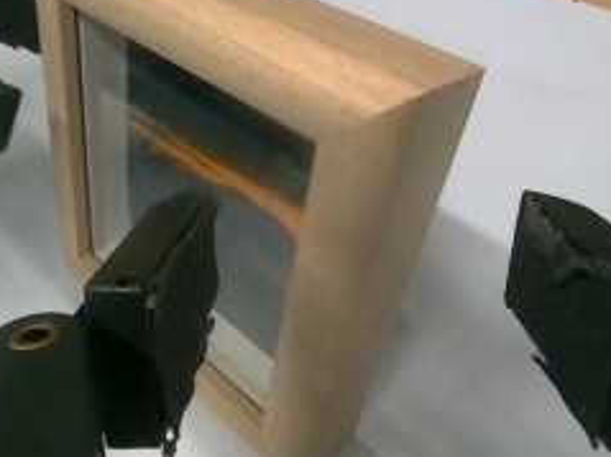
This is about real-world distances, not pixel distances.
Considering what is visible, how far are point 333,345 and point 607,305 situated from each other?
0.063m

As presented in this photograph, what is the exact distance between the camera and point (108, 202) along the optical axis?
176 mm

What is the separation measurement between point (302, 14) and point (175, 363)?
64mm

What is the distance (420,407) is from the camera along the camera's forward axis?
0.179 meters

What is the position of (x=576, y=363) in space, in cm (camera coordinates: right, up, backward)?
(3.8, -1.9, -7.9)

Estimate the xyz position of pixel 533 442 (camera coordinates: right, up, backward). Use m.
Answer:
(0.069, -0.065, -0.169)

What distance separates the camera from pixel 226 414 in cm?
16.1

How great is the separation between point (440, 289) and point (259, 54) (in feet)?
0.447

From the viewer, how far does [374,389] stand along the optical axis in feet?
0.602

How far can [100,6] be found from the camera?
5.03 inches

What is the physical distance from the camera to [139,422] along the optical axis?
70mm

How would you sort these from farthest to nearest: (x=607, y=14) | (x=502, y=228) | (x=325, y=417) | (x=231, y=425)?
(x=607, y=14), (x=502, y=228), (x=231, y=425), (x=325, y=417)

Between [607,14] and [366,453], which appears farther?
[607,14]

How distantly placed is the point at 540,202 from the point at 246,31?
0.056 meters

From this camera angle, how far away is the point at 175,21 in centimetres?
9.7

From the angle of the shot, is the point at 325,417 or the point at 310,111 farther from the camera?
the point at 325,417

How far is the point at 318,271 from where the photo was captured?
114mm

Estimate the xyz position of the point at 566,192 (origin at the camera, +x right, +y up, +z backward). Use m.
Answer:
(0.105, 0.015, -0.223)

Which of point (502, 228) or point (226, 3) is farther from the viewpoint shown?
point (502, 228)

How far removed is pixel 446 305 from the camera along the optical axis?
0.199m

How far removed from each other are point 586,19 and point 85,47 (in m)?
0.259

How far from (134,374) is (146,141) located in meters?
0.098

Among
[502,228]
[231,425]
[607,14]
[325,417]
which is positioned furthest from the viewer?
[607,14]
